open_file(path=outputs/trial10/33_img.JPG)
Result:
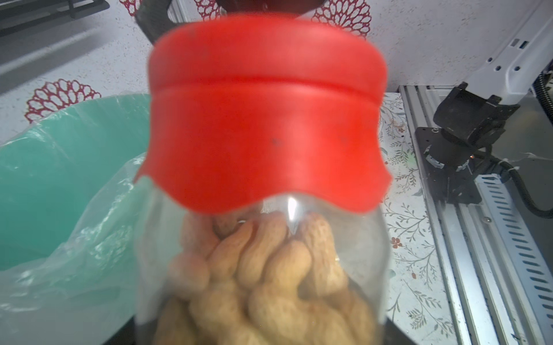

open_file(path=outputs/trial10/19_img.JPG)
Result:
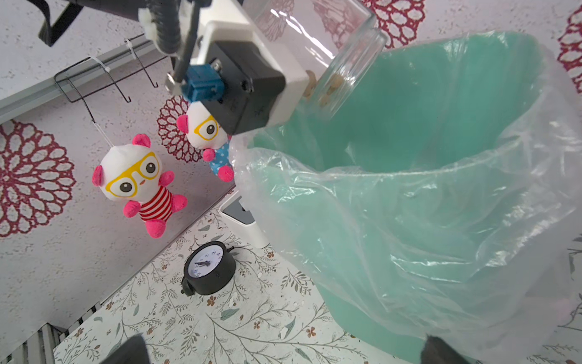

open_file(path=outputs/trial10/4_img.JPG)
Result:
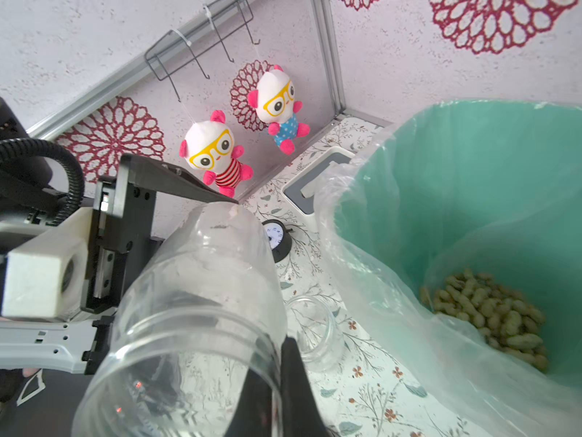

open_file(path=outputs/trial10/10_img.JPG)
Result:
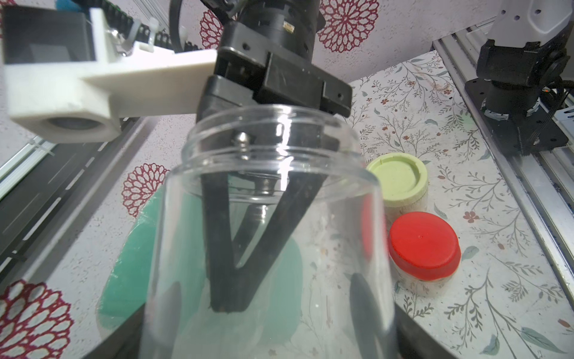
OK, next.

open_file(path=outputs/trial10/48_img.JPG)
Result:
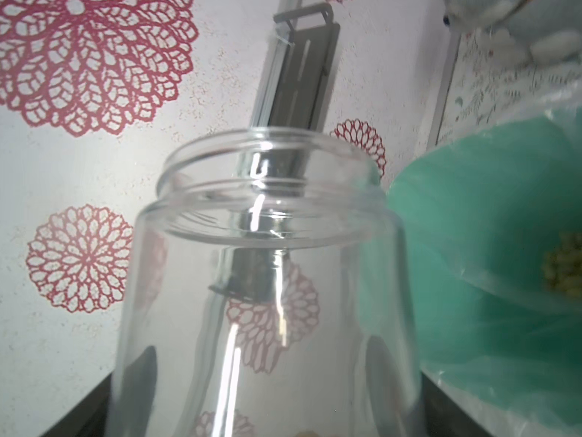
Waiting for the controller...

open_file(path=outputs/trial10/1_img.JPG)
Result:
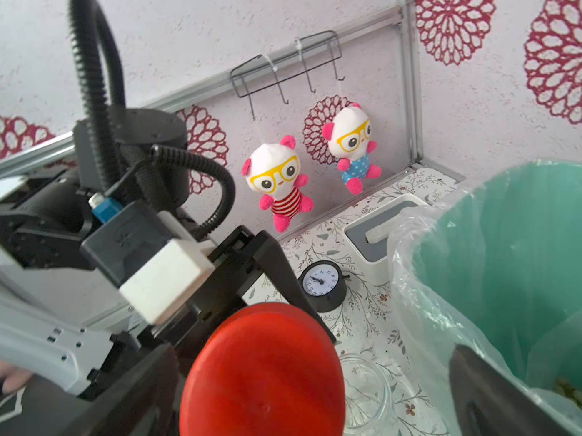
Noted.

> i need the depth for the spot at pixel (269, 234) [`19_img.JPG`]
approximately 8.8 inches
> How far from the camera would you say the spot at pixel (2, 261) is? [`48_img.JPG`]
approximately 13.9 inches
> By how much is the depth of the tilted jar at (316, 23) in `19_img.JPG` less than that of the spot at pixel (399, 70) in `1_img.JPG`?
19.7 inches
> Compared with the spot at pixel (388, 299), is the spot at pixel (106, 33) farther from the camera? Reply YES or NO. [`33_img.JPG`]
YES
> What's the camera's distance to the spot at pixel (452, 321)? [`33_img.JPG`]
approximately 10.2 inches
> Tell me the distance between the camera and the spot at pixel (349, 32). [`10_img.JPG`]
approximately 24.0 inches
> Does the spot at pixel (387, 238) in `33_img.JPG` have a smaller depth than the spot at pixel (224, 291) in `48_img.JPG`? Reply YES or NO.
NO
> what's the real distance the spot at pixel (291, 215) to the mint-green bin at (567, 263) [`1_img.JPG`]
approximately 19.9 inches
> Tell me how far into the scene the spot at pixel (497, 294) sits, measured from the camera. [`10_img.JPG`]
approximately 10.6 inches
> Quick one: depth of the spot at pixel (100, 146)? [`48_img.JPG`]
approximately 15.5 inches
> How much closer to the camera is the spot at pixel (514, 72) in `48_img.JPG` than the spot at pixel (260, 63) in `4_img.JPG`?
4.6 inches
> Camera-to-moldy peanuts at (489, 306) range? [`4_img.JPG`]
approximately 12.7 inches
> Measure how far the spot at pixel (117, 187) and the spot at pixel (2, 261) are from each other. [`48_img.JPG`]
approximately 7.7 inches
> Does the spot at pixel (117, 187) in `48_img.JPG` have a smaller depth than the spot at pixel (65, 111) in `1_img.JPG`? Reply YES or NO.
YES
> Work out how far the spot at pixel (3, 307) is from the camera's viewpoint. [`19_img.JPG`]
approximately 21.1 inches
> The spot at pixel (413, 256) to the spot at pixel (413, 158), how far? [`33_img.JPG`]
approximately 8.7 inches
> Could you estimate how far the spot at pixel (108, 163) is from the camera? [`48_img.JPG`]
approximately 15.8 inches
